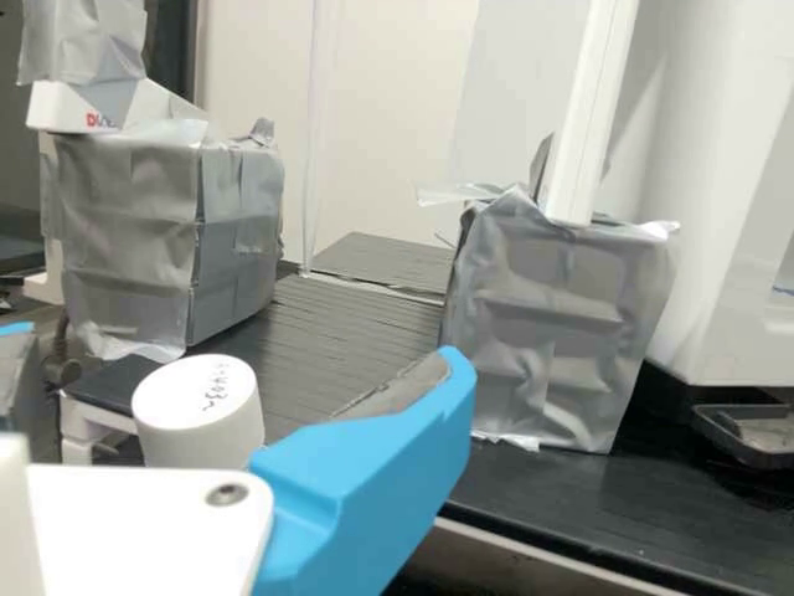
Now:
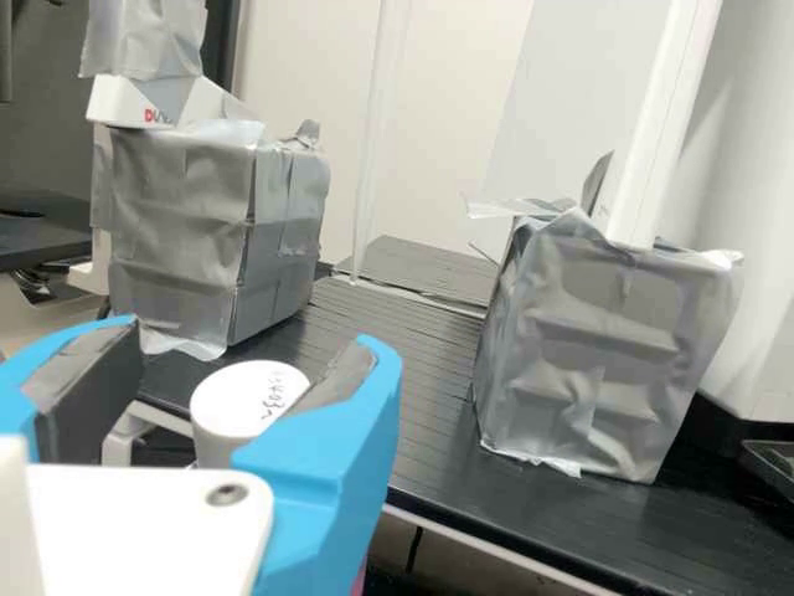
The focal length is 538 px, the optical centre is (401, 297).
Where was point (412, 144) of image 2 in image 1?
[379, 140]
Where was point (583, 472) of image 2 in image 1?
[541, 446]
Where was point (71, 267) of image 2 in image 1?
[26, 278]
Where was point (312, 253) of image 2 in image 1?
[271, 251]
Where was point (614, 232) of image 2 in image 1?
[553, 210]
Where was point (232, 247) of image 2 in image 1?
[184, 247]
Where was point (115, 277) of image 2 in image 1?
[69, 285]
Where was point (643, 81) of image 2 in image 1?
[573, 61]
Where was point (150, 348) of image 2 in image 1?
[109, 354]
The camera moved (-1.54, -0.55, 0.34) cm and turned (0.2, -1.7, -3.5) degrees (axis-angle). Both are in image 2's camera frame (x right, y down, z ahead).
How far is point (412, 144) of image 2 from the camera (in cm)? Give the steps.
In image 1: (379, 140)
Lens distortion: small
Without the rotation = (379, 140) rotated by (-0.2, 1.7, 3.5) degrees = (405, 142)
Disparity in x = 405 − 412 = -7 px, too small to triangulate
Depth by eye ≈ 105.1 cm
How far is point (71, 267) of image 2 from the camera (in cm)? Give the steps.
In image 1: (26, 278)
Lens distortion: small
Without the rotation = (26, 278) rotated by (-0.2, 1.7, 3.5) degrees = (51, 258)
Disparity in x = 51 − 71 = -20 px
Pixels from centre = 51 − 401 = -350 px
Depth = (focal length × move right − pixels from centre × move ahead) / disparity = (538 × (-1.54) − (-350) × 0.34) / (-20) = (-828.52 − (-119)) / (-20) = -709.52 / (-20) = 35.5 cm
